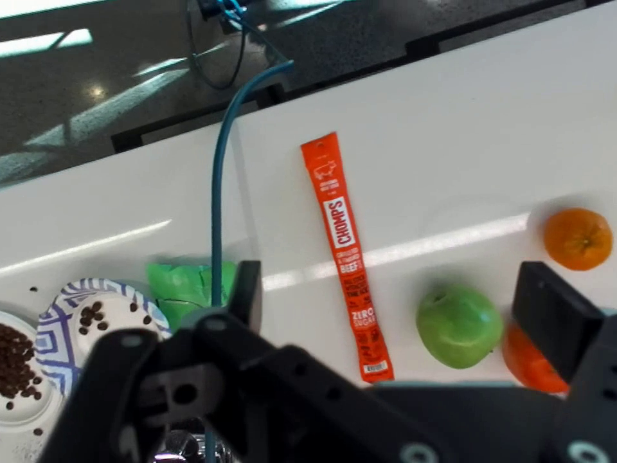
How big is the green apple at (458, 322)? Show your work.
True size ≈ 6.7 cm
Edge pixels: (429, 352), (484, 297)
Size in pixels = √((484 − 429)² + (352 − 297)²) = 78 px
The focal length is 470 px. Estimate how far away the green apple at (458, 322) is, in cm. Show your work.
Depth = focal length × true size / size in pixels = 470 × 6.7 / 78 = 40.4 cm
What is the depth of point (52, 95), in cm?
131.8
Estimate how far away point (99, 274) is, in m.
0.485
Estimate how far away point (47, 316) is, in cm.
46.5
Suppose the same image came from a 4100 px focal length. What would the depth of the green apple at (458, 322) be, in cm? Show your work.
Depth = focal length × true size / size in pixels = 4100 × 6.7 / 78 = 352.2 cm
